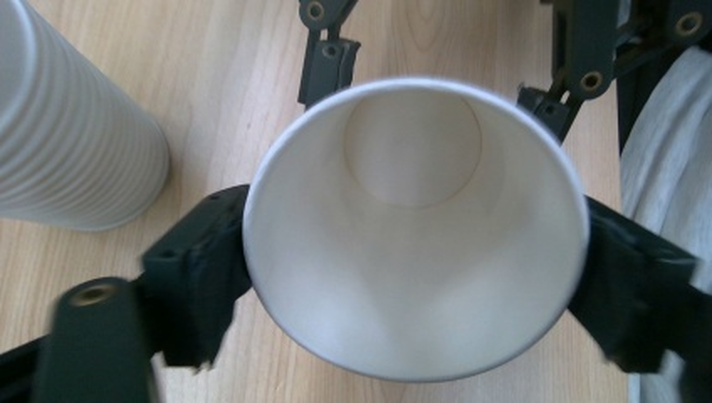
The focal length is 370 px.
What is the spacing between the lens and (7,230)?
0.183m

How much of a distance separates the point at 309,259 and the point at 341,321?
0.018 meters

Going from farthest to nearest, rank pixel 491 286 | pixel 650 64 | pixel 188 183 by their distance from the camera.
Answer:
pixel 650 64 > pixel 188 183 > pixel 491 286

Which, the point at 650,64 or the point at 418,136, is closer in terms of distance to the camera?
the point at 418,136

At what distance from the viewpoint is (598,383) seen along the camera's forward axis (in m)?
0.193

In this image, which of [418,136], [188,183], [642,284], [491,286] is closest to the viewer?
[642,284]

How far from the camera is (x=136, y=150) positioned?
0.540 feet

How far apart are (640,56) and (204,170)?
0.188m

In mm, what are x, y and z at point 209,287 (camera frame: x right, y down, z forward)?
(-28, 16, 69)

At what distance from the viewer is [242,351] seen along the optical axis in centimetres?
18.1

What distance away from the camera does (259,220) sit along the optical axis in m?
0.080

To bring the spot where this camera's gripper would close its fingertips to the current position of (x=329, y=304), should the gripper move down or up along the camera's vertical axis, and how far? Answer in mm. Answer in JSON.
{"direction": "down", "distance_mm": 24}

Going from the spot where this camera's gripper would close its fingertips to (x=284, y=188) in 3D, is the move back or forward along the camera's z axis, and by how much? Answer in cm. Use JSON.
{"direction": "back", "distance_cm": 2.4}

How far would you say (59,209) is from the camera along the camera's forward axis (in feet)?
0.478

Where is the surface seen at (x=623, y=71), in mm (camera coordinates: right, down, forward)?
(64, -31, 86)

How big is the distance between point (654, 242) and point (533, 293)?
0.084ft

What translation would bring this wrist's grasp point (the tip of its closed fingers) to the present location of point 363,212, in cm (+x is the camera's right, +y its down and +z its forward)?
(-0.7, 0.2, 2.1)

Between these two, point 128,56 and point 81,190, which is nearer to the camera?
point 81,190

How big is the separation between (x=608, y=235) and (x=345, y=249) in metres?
0.066

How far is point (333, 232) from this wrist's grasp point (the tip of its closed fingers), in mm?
18

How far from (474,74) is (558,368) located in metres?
0.173

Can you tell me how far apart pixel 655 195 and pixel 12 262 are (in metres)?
0.352

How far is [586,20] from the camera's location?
76 mm

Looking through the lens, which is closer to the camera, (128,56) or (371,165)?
(371,165)

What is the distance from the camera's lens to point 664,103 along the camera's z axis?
0.733 feet

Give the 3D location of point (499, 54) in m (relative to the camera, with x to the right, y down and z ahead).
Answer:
(0.090, -0.092, 0.227)

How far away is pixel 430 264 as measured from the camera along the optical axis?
11.1 cm
